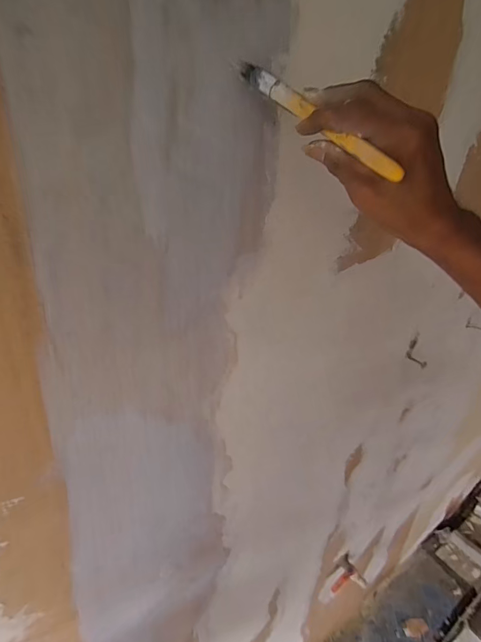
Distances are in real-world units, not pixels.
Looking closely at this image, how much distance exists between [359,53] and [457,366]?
0.897 metres

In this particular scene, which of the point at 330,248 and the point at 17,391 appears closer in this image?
the point at 17,391

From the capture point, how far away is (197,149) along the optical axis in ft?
1.257

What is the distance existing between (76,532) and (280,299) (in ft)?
1.338

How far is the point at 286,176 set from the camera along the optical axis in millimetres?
464

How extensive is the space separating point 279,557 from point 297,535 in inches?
2.63

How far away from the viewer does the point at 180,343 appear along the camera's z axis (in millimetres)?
471

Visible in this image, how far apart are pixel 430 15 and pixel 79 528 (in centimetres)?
79.2

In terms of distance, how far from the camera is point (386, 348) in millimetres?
818

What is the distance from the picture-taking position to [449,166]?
2.289 ft

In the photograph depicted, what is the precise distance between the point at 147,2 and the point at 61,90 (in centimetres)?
10.0

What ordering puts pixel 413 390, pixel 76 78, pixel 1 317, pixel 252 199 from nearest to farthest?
pixel 76 78 < pixel 1 317 < pixel 252 199 < pixel 413 390

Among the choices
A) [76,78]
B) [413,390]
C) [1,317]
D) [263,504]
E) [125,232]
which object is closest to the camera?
[76,78]

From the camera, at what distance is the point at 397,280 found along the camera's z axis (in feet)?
2.265

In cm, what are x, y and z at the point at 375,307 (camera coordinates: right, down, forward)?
(24.8, -2.4, 70.8)

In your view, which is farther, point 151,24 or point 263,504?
point 263,504

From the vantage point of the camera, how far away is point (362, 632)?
162.1cm

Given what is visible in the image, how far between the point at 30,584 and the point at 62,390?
0.285 m

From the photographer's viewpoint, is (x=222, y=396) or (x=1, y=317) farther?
(x=222, y=396)

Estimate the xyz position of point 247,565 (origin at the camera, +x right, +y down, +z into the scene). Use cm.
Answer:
(1.6, 53.5, 84.4)

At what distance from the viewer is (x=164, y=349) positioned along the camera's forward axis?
46.1 cm

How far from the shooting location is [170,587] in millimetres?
695

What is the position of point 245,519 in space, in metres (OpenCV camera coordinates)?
(0.010, 0.386, 0.748)
